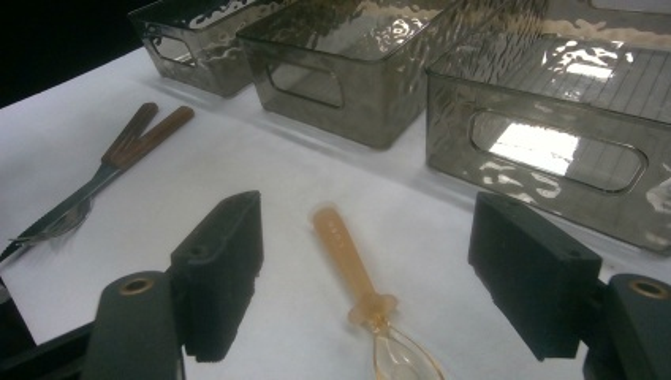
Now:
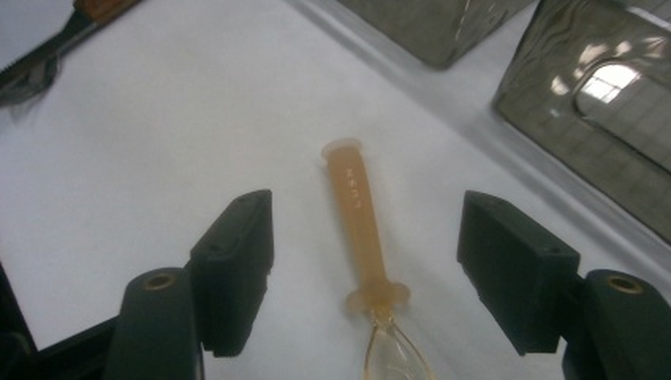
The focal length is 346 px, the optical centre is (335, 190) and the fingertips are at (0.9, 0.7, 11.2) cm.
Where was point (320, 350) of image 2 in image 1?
[332, 364]
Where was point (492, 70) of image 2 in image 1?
[421, 142]
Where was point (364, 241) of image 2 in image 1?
[352, 269]
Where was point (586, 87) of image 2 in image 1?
[475, 132]
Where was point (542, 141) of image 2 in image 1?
[470, 179]
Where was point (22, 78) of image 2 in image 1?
[61, 218]
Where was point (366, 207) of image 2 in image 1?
[349, 245]
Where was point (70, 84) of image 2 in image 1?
[100, 215]
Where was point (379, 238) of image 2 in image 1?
[363, 265]
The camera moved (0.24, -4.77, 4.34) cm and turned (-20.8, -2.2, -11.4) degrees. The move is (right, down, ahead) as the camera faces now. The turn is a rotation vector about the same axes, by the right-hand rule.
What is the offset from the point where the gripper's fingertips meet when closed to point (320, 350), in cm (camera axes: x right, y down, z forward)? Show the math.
Same point in image 1: (332, 364)
Lens distortion: small
Corrected for the turn = (332, 364) rotated by (20.8, 2.2, 11.4) degrees = (326, 224)
Shift in y = 224 − 350 = -126 px
Pixels from centre = 224 − 190 = 34 px
Depth = (focal length × move down − pixels from centre × move ahead) / shift = (346 × (-4.77) − 34 × 4.34) / (-126) = (-1650.42 − 147.56) / (-126) = -1797.98 / (-126) = 14.3 cm
Right of the camera = (x − centre x) × depth / focal length = (320 − 335) × 14.3 / 346 = -0.6 cm
Down from the camera = (y − centre y) × depth / focal length = (350 − 190) × 14.3 / 346 = 6.6 cm
Offset = (right, down, depth) − fingertips = (-0.6, 6.6, 14.3) − (0.9, 0.7, 11.2) = (-1.5, 5.9, 3.1) cm
Would closing now pinch that exact spot? no
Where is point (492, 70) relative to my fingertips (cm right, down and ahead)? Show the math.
Same point in image 1: (421, 142)
Lens distortion: small
Corrected for the turn = (421, 142) rotated by (20.8, 2.2, 11.4) degrees = (469, 23)
Shift in y = 23 − 70 = -47 px
Pixels from centre = 23 − 190 = -167 px
Depth = (focal length × move down − pixels from centre × move ahead) / shift = (346 × (-4.77) − (-167) × 4.34) / (-47) = (-1650.42 − (-724.78)) / (-47) = -925.64 / (-47) = 19.7 cm
Right of the camera ≈ 9.1 cm
Down from the camera ≈ -6.9 cm
Offset = (right, down, depth) − fingertips = (9.1, -6.9, 19.7) − (0.9, 0.7, 11.2) = (8.2, -7.6, 8.5) cm
Would closing now pinch that exact spot? no
